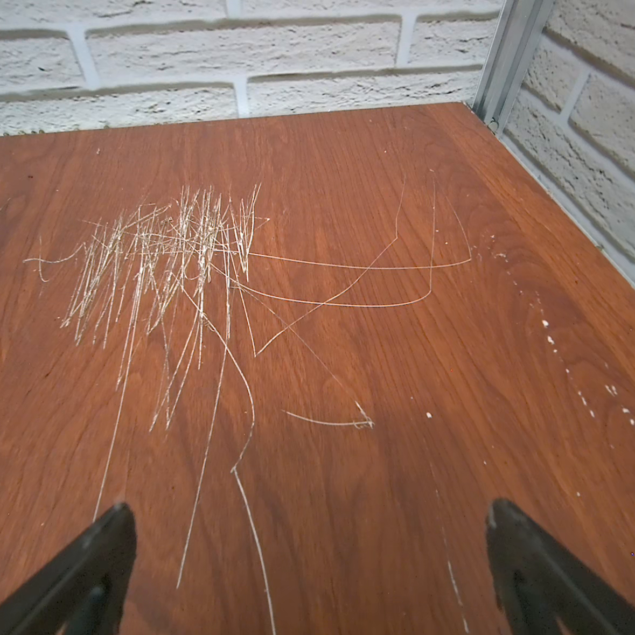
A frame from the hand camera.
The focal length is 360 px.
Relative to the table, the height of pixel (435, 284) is 0.000 m.
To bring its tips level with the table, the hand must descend 0.065 m.
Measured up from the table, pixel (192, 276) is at 0.000 m.
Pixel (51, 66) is 0.044 m above the table.
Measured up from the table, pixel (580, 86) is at 0.044 m.
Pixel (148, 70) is 0.036 m above the table.
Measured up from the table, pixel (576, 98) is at 0.036 m.
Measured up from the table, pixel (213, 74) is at 0.029 m.
